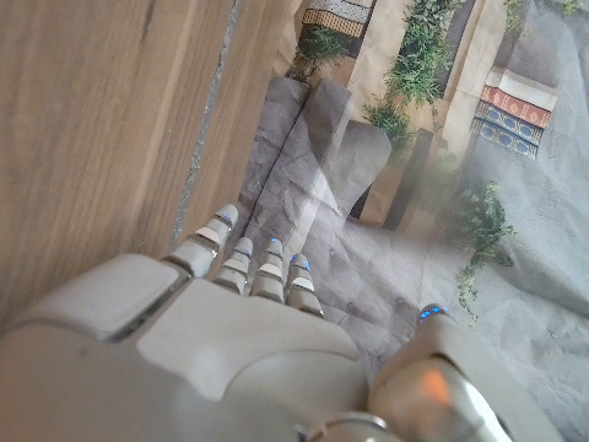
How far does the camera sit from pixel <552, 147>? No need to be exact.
That's 55 centimetres.
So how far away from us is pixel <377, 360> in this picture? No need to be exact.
50 centimetres.
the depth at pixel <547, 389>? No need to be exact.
I'd say 52 centimetres.
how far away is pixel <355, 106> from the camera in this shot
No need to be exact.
Approximately 53 centimetres.
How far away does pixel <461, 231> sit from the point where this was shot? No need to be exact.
I'd estimate 53 centimetres.
